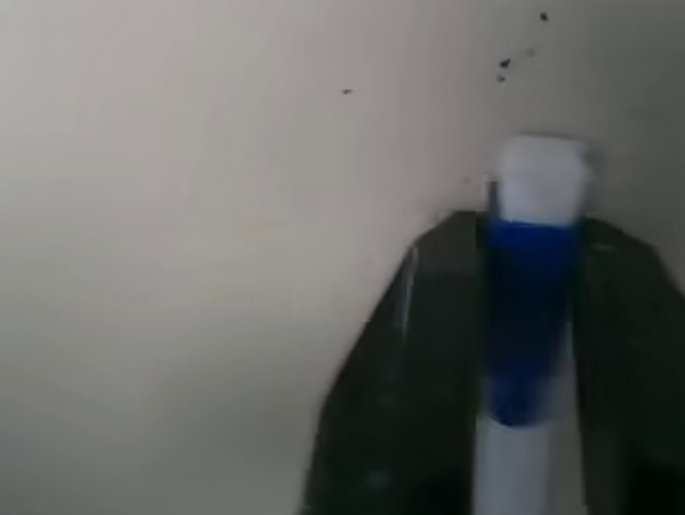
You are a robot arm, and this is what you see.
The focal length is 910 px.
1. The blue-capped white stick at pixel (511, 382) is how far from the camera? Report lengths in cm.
12.7cm
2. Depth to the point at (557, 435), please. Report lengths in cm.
13.2cm
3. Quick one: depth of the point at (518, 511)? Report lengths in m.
0.140m
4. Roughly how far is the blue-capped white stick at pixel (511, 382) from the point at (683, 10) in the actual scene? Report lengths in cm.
5.5cm
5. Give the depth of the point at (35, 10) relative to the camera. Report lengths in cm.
10.9cm
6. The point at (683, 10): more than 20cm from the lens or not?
nope
